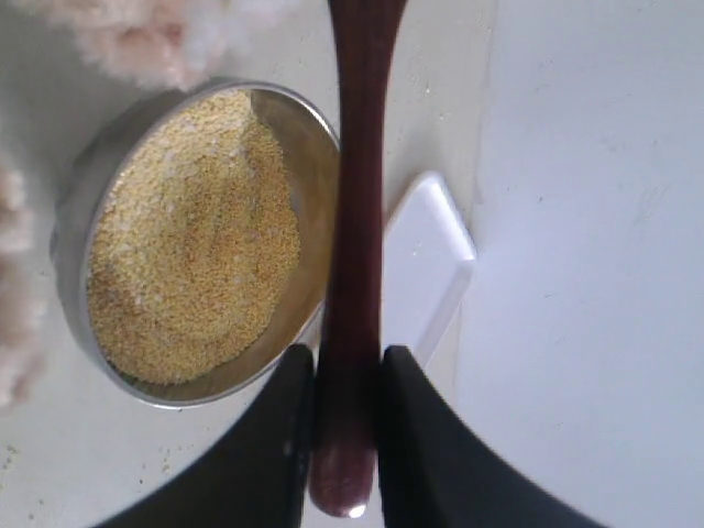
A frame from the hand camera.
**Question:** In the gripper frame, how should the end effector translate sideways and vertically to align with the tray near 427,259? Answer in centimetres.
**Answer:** 7.6 centimetres right / 11.8 centimetres down

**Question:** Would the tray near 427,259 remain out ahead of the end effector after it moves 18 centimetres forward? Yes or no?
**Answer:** yes

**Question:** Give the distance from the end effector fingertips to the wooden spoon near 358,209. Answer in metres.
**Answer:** 0.041 metres

